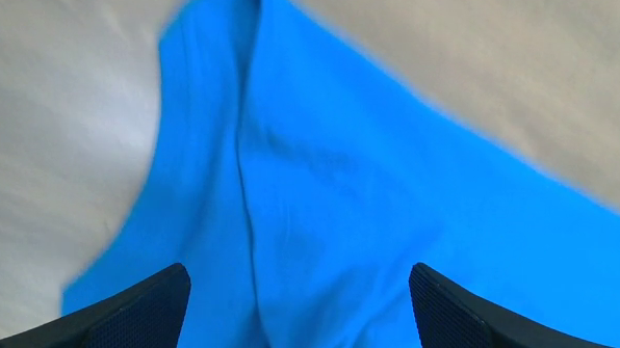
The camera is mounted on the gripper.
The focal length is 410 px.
distance from fingertips to the cloth at (305, 180): 0.11 m
